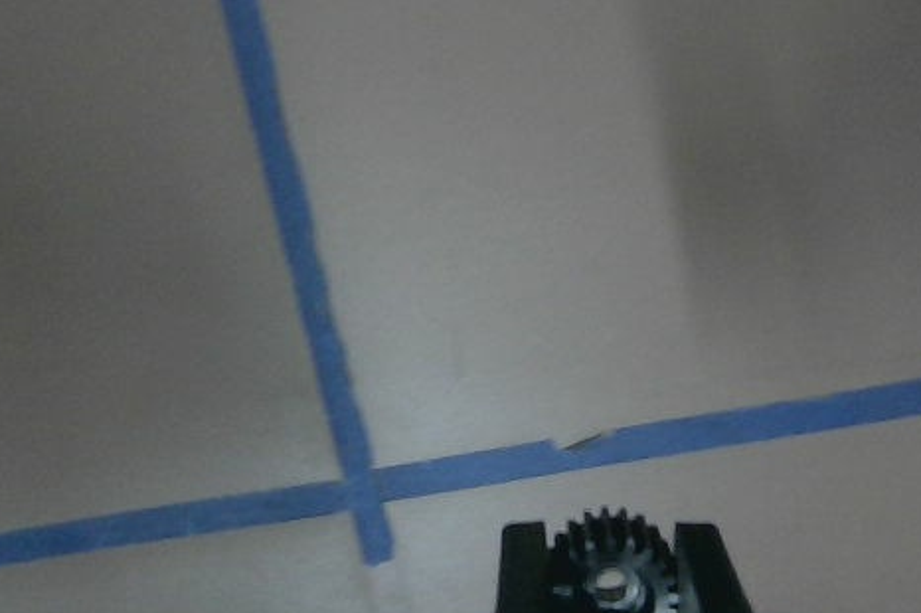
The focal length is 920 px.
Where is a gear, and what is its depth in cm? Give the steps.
Location: (613, 578)
Endpoints: (552, 582), (674, 582)
Apparent size = 674 - 552 = 122 px
Physical size ≈ 1.9 cm
Distance from the camera = focal length · physical size / apparent size = 920 · 1.9 / 122 = 14.3 cm
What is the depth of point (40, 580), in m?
0.265
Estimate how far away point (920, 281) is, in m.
0.234
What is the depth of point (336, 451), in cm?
25.2
